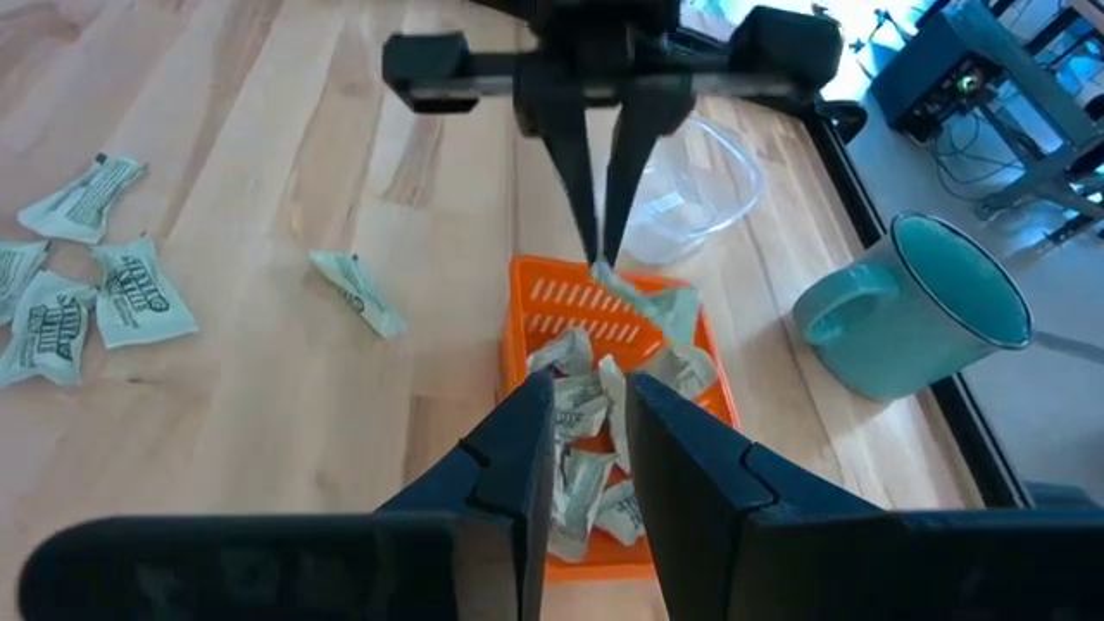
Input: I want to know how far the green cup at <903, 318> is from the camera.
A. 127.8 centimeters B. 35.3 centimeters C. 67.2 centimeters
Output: B. 35.3 centimeters
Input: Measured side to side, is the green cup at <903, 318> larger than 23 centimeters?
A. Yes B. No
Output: B. No
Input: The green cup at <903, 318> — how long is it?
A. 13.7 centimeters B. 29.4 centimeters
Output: A. 13.7 centimeters
